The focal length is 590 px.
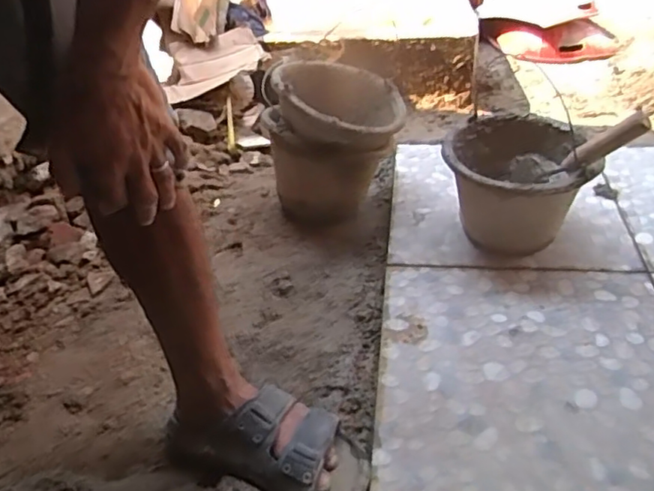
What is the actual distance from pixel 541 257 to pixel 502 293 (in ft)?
0.473

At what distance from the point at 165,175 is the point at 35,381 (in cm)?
43.5

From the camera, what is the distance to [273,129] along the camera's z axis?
39.50 inches

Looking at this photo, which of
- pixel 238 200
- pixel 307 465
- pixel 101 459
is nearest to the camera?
pixel 307 465

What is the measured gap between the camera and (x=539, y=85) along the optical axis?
5.375 feet

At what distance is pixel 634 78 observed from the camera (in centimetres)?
161.4

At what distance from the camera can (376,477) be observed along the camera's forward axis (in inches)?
25.19

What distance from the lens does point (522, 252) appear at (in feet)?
3.142

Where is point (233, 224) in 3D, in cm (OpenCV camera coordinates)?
(-16.9, -3.9, 108.5)

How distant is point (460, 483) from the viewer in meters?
0.635

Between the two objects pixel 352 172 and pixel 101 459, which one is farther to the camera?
pixel 352 172

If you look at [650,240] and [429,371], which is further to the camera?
[650,240]

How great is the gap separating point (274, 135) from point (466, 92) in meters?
0.682

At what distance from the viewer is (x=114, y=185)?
0.524 m

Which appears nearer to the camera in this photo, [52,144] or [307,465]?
[52,144]

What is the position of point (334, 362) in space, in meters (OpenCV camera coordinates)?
(0.011, 0.162, 0.814)

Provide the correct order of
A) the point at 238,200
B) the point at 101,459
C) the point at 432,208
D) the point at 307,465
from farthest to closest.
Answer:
1. the point at 238,200
2. the point at 432,208
3. the point at 101,459
4. the point at 307,465

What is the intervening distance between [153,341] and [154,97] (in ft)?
1.482

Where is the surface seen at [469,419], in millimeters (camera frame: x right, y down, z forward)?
(172, 209, 703)

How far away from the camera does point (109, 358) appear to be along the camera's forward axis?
2.774 feet

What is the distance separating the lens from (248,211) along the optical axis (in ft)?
3.645

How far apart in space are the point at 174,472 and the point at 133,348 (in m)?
0.211

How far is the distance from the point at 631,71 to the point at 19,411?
1.685 metres
